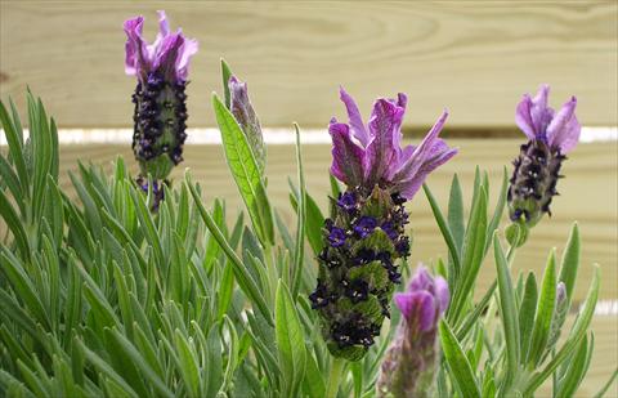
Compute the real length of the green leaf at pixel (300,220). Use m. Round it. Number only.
0.04
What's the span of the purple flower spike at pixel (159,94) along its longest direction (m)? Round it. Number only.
0.04
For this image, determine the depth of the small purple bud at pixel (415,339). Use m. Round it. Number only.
0.23
